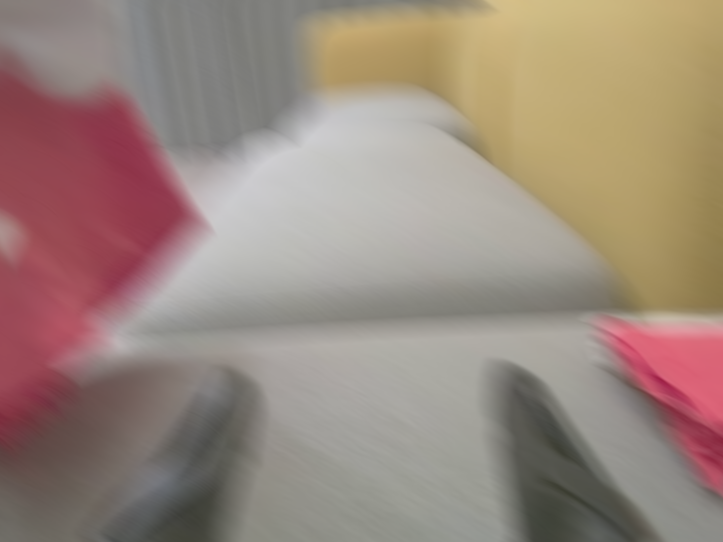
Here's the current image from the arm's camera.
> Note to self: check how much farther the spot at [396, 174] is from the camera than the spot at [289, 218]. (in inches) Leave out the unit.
8.6
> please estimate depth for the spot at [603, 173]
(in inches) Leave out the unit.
30.8
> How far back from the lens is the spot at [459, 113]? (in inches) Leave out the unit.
85.0
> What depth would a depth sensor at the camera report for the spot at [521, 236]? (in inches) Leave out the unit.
28.7
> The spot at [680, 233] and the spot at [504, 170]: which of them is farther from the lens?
spot at [504, 170]
